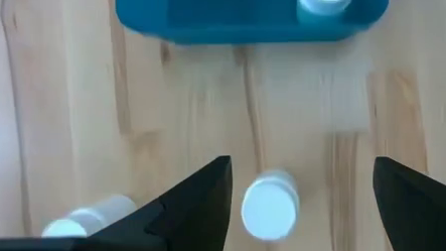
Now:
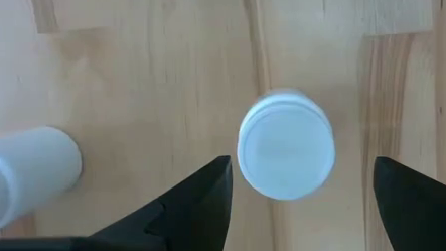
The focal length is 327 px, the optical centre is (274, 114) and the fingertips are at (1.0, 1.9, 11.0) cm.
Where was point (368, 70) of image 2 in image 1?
[330, 156]
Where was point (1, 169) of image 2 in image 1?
[101, 222]
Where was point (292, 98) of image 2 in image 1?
[274, 181]
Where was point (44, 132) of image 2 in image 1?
[117, 198]
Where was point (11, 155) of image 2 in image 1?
[105, 214]
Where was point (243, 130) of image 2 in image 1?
[245, 198]
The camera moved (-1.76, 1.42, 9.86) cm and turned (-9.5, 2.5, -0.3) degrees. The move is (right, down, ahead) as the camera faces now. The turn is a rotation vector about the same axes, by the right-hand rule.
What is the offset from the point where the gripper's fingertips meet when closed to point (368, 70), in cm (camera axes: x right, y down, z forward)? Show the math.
Match in image 1: (330, 156)
Lens distortion: small
Without the rotation = (330, 156) rotated by (9.5, -2.5, 0.3) degrees = (315, 102)
Shift in x = 315 - 368 = -53 px
Pixels from centre = 315 - 274 = 41 px
Depth = (focal length × move right - pixels from centre × move ahead) / shift = (327 × (-1.76) - 41 × 9.86) / (-53) = (-575.52 - 404.26) / (-53) = -979.78 / (-53) = 18.5 cm
Right of the camera = (x - centre x) × depth / focal length = (368 - 274) × 18.5 / 327 = 5.3 cm
Down from the camera = (y - centre y) × depth / focal length = (70 - 114) × 18.5 / 327 = -2.5 cm
From the fingertips = (right, down, depth) - fingertips = (5.3, -2.5, 18.5) - (1.0, 1.9, 11.0) = (4.3, -4.4, 7.5) cm
If I closed now, would that point be between the fingertips? no
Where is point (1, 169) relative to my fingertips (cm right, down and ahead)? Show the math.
Match in image 1: (101, 222)
Lens distortion: small
Without the rotation = (101, 222) rotated by (9.5, -2.5, 0.3) degrees = (89, 165)
Shift in x = 89 - 1 = 88 px
Pixels from centre = 89 - 274 = -185 px
Depth = (focal length × move right - pixels from centre × move ahead) / shift = (327 × (-1.76) - (-185) × 9.86) / 88 = (-575.52 - (-1824.1)) / 88 = 1248.58 / 88 = 14.2 cm
Right of the camera = (x - centre x) × depth / focal length = (1 - 274) × 14.2 / 327 = -11.9 cm
Down from the camera = (y - centre y) × depth / focal length = (169 - 114) × 14.2 / 327 = 2.4 cm
From the fingertips = (right, down, depth) - fingertips = (-11.9, 2.4, 14.2) - (1.0, 1.9, 11.0) = (-12.9, 0.5, 3.2) cm
If I closed now, would that point be between the fingertips? no
